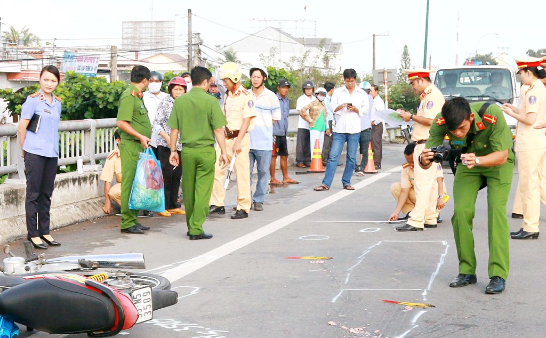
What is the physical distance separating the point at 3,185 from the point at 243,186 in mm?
3035

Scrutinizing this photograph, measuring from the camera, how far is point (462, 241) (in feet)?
20.1

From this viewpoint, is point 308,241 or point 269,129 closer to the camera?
point 308,241

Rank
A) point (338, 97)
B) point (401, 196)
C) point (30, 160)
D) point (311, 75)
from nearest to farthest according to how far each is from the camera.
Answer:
point (30, 160)
point (401, 196)
point (338, 97)
point (311, 75)

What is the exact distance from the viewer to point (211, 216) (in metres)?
10.4

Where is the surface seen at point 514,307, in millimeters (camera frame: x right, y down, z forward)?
(1749, 1007, 5559)

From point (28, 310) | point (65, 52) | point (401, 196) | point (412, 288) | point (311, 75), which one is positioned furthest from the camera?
point (65, 52)

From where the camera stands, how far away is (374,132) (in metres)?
17.0

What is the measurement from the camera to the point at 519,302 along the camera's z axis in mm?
5707

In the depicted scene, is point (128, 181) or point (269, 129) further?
point (269, 129)

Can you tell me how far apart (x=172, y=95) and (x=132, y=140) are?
1.61m

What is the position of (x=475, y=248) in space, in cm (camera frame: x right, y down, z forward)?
(208, 82, 790)

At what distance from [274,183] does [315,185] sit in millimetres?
772

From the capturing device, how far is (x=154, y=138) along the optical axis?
10.3 metres

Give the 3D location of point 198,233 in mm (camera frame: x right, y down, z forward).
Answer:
(-826, 708, 8453)

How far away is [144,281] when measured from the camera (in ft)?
16.3

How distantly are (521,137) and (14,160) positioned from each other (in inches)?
230

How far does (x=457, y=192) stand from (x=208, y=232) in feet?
12.1

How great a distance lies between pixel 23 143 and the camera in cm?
777

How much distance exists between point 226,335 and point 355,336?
0.82m

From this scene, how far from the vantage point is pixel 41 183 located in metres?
7.92

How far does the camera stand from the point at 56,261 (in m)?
5.02

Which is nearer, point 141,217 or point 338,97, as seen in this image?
point 141,217
